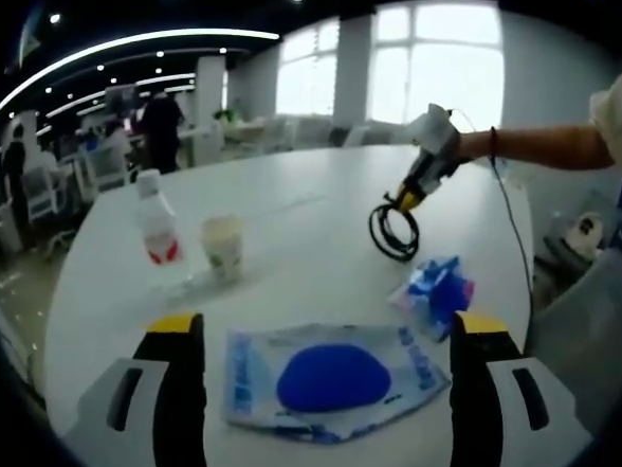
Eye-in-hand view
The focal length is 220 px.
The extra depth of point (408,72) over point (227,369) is 69.7 in.
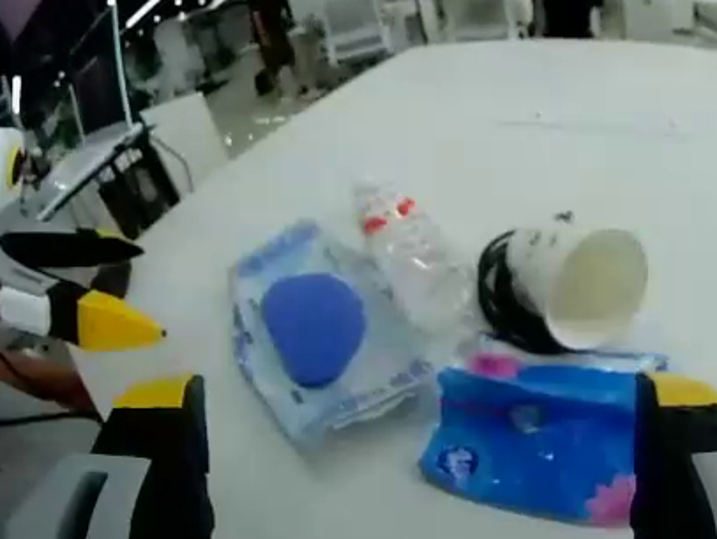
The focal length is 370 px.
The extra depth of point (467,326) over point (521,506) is 4.0 in.
